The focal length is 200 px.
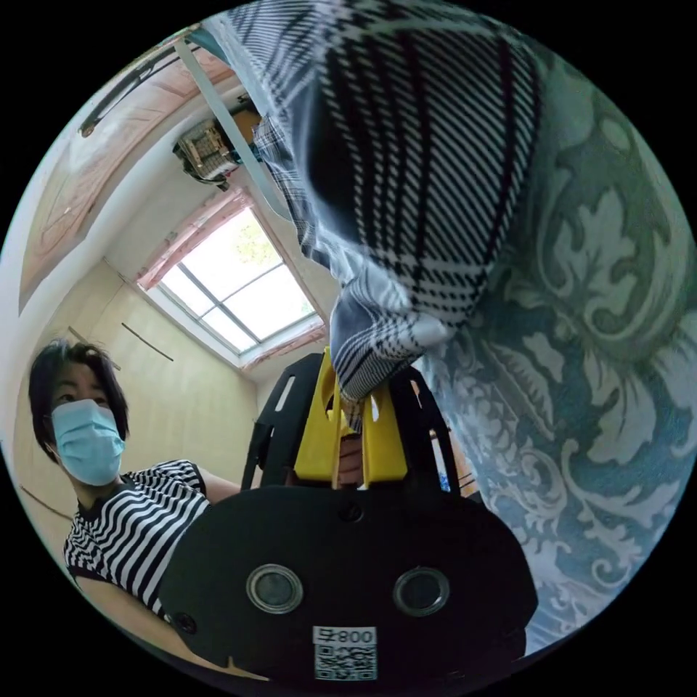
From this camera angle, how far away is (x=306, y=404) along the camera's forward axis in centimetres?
8.0

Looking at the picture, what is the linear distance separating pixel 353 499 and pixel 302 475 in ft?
0.066

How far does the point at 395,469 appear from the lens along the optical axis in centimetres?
6.0

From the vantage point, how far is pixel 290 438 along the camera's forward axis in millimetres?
67

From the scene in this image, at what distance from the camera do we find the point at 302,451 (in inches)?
2.53

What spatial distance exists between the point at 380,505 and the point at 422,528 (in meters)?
0.013

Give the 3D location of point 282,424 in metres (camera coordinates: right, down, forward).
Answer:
(-0.024, 0.026, 0.072)

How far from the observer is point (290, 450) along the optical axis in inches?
2.51

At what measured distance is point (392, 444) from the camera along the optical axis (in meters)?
0.067

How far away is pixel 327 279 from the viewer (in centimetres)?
260.4

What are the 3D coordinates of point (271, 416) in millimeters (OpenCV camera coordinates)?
(-30, 24, 75)

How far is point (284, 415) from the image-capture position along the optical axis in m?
0.076

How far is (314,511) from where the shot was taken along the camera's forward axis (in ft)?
0.143

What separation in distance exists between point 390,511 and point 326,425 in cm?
3.9

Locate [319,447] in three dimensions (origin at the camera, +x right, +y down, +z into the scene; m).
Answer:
(-0.010, 0.032, 0.066)

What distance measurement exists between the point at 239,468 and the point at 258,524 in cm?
338.2

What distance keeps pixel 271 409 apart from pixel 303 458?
2.6 centimetres
